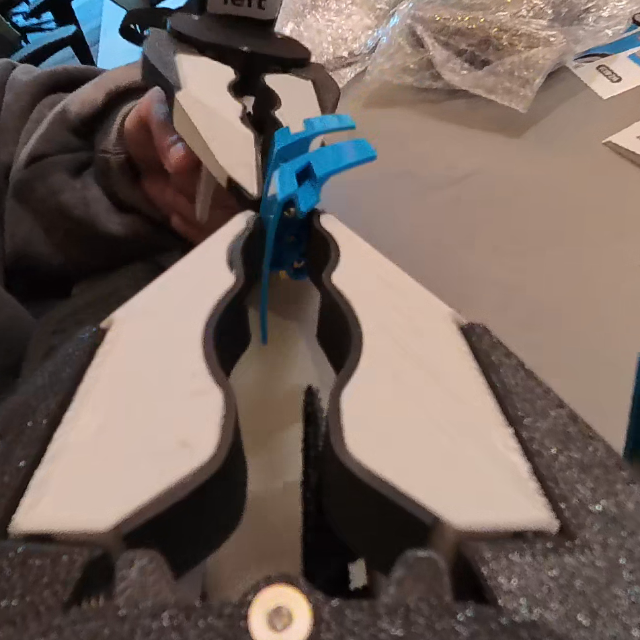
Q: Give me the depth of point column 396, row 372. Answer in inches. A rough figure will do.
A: approximately 3 in
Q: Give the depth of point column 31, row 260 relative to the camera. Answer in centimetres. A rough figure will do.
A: approximately 36 cm
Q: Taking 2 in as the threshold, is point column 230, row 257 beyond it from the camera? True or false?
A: true
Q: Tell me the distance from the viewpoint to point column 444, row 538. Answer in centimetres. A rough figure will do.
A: approximately 7 cm
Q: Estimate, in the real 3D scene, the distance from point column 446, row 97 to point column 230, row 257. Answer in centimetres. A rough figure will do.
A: approximately 29 cm
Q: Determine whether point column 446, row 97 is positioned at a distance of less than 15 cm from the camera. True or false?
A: false
